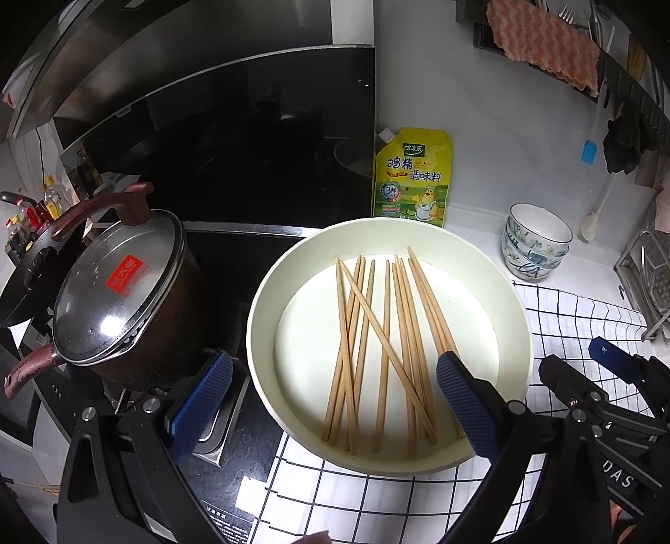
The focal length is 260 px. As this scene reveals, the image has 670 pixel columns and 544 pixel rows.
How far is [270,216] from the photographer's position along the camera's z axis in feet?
1.375

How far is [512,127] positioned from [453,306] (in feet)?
1.000

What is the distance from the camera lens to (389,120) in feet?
1.098

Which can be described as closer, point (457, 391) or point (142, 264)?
point (457, 391)

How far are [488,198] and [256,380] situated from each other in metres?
0.453

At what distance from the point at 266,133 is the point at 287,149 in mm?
39

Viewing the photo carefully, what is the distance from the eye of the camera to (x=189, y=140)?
0.331 m

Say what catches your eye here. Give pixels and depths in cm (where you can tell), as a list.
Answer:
- pot lid [113,289]: 15.1 cm
- chopsticks [385,355]: 26.3 cm
- white pan [268,301]: 26.9 cm
- black stove glass [251,138]

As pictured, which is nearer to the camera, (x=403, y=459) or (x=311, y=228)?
(x=403, y=459)

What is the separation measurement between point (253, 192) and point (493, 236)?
17.21 inches

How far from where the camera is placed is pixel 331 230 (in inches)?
12.34

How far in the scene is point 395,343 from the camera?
10.74 inches

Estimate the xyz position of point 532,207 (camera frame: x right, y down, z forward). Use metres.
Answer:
(0.337, -0.124, 0.329)

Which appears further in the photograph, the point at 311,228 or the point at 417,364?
the point at 311,228

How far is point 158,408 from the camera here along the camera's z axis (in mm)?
61

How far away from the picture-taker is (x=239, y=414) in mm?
241

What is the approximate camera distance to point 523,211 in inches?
13.11

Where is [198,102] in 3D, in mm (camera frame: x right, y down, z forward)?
(-205, -270, 278)
